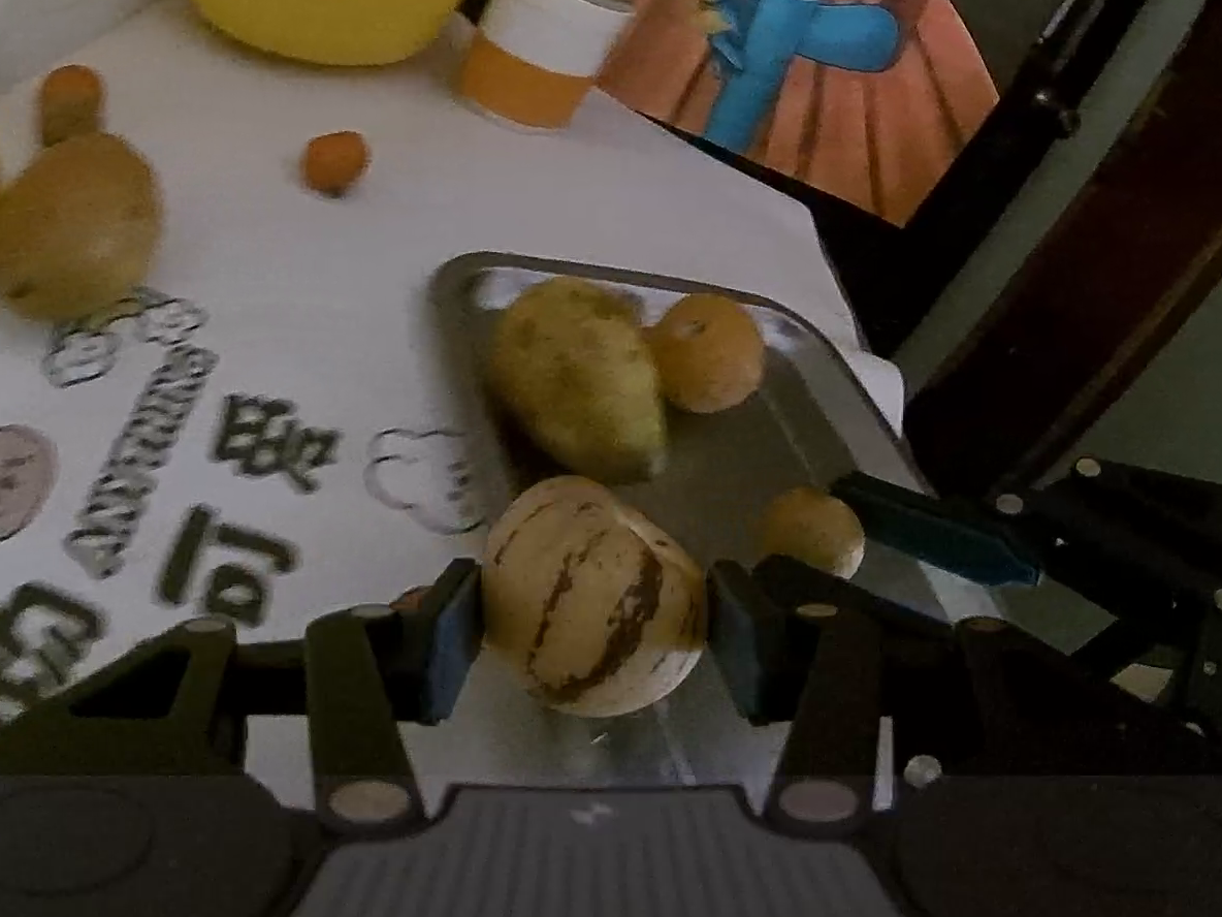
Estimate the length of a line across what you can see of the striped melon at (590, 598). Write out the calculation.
Real size ≈ 3.7 cm
Opposite edges: (522, 681), (653, 524)
Apparent size = sqrt((653 - 522)^2 + (681 - 524)^2) = 204 px
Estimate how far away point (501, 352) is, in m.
0.242
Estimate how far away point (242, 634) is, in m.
0.166
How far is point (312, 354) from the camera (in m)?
0.243
